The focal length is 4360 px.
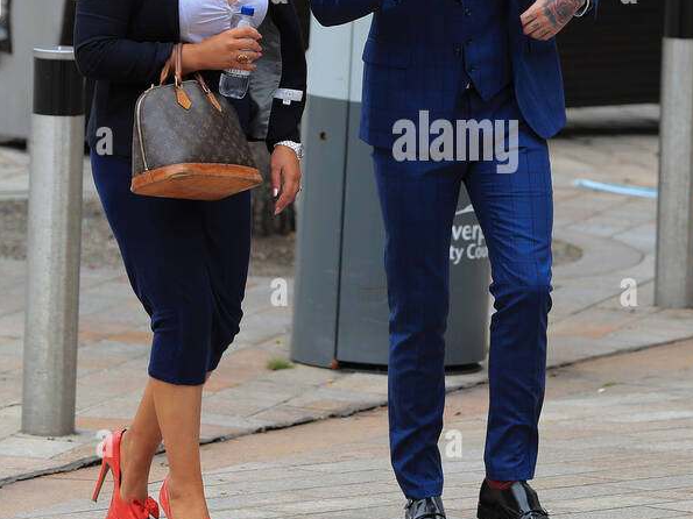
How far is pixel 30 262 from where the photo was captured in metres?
12.3

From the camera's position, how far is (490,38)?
10020 mm

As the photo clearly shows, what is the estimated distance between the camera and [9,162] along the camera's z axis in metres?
20.5

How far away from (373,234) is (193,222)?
4332 millimetres

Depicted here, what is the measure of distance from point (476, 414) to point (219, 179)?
419cm

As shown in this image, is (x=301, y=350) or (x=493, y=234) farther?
(x=301, y=350)

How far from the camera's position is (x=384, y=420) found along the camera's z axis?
520 inches

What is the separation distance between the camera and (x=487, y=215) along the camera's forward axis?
1006 centimetres

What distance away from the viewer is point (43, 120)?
484 inches

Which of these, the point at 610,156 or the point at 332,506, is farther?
the point at 610,156

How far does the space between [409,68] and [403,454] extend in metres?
0.91

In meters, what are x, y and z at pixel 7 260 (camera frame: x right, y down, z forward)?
(-1.31, 0.00, 16.85)

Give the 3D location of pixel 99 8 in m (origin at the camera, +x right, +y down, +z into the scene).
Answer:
(-0.54, -0.55, 9.58)

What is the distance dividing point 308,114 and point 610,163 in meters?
7.70

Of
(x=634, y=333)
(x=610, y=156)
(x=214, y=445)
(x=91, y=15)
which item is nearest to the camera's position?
(x=91, y=15)

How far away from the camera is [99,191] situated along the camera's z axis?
987 centimetres

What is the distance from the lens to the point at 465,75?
9960 mm

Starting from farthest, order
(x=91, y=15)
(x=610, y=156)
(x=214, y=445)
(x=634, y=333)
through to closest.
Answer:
1. (x=610, y=156)
2. (x=634, y=333)
3. (x=214, y=445)
4. (x=91, y=15)

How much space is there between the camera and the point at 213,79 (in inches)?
387

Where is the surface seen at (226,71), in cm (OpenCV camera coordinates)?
(-27, -42, 982)

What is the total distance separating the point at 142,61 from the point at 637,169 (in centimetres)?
1215

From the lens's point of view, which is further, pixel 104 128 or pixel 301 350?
pixel 301 350

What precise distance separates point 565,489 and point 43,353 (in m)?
1.73
